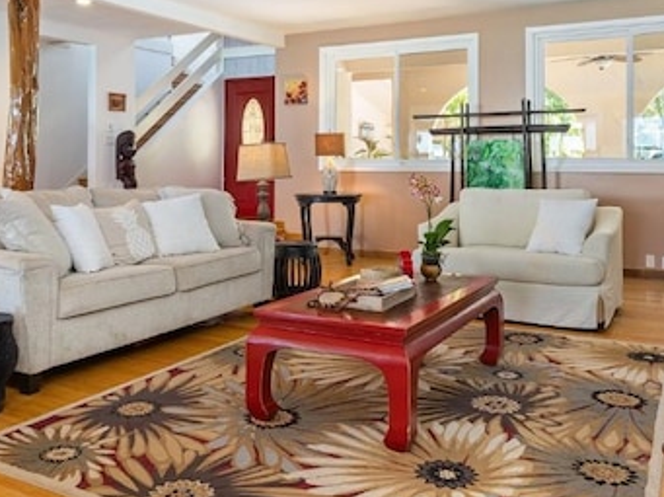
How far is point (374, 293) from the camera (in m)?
2.99
